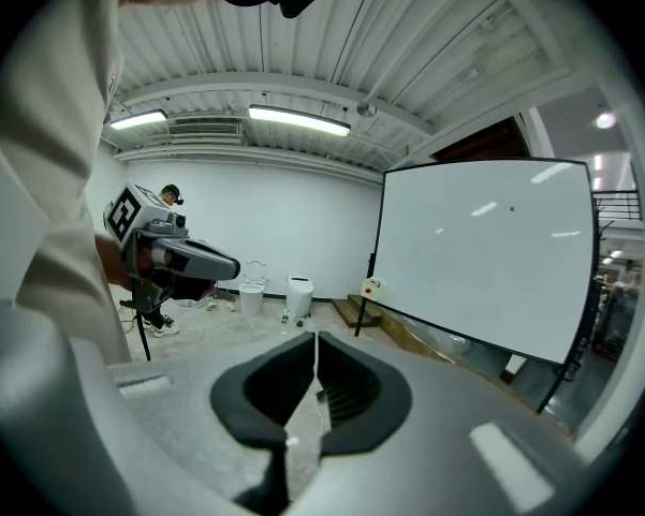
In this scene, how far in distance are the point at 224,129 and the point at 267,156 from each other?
815 mm

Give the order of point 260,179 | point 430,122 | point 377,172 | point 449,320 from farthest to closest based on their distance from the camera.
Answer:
1. point 377,172
2. point 260,179
3. point 430,122
4. point 449,320

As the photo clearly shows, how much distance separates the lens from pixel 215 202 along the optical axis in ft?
8.22

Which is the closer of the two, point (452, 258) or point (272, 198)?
point (452, 258)

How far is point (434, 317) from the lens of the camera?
2.440 ft

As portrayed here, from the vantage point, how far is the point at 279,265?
114.11 inches

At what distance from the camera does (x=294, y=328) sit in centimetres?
206.1

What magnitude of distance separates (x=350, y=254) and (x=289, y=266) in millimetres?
1222

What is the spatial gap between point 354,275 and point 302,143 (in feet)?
8.89

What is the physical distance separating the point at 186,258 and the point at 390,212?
105.9cm

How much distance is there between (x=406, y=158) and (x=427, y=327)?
2438 mm

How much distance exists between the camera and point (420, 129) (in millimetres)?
1484

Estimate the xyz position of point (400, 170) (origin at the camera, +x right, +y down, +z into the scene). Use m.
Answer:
(0.511, -0.566, 0.916)

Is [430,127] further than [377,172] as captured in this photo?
No

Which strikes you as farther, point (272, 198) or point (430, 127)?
point (272, 198)

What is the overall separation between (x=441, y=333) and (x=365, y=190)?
9.322 ft

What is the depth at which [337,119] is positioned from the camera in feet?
6.02

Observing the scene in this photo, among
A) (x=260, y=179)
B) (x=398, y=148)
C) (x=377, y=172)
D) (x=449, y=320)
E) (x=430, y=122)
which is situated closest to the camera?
(x=449, y=320)

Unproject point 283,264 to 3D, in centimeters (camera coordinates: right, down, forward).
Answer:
(-70.7, 12.0, 291.5)

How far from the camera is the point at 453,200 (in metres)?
0.69

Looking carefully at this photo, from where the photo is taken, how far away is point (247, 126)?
78.58 inches

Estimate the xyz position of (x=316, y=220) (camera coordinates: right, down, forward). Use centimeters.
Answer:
(-11.9, -70.4, 298.3)

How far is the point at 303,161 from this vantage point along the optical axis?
2.52 meters
